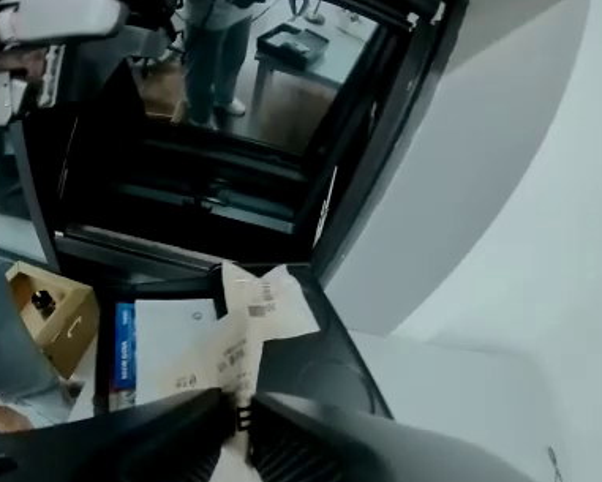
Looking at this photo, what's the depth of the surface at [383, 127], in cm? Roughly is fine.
Approx. 48 centimeters
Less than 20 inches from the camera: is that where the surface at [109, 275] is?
No
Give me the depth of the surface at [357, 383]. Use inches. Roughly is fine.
Approx. 9 inches
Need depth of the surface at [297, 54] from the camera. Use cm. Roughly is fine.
Approx. 94 centimeters
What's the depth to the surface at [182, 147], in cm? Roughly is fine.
Approx. 98 centimeters
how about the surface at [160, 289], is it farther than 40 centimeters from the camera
No
